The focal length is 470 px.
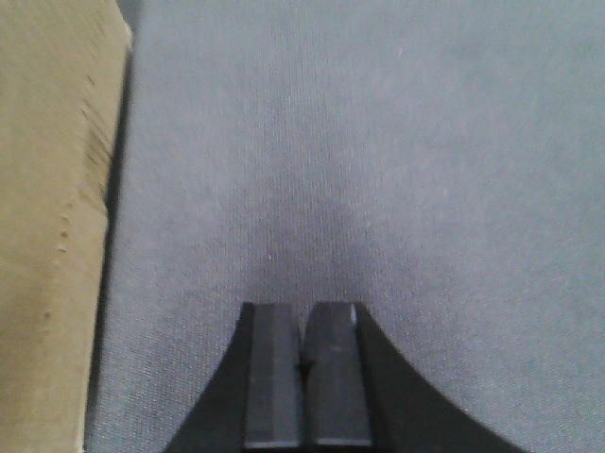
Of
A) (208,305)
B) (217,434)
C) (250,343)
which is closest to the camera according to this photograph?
(217,434)

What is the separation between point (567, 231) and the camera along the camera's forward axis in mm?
301

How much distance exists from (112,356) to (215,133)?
6.43 inches

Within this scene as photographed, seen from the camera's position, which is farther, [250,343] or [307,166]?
[307,166]

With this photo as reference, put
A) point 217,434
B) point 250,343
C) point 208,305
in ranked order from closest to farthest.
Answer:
point 217,434
point 250,343
point 208,305

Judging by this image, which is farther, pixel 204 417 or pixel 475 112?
pixel 475 112

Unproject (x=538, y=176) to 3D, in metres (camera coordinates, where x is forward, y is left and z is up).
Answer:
(0.320, -0.160, 0.023)

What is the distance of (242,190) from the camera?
319mm

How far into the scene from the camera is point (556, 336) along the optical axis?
0.273 m

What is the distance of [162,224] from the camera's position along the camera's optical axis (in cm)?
30.2

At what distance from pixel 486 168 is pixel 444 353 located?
13.2 centimetres

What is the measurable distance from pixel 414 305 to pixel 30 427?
20.8cm

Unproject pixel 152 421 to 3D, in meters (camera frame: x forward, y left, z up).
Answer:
(0.241, 0.076, -0.108)

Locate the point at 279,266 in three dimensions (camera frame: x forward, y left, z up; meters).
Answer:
(0.292, 0.014, -0.035)

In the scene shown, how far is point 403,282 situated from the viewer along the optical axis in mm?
289

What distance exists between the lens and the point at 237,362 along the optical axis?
8.6 centimetres

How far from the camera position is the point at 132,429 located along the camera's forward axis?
23.4cm

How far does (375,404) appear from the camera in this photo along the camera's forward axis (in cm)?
7.3

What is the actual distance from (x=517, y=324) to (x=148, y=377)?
0.692 feet

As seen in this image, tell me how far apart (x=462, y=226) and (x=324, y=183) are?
0.095 metres

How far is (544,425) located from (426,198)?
145mm

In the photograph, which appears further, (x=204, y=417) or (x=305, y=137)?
(x=305, y=137)

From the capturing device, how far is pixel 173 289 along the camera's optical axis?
28.1cm
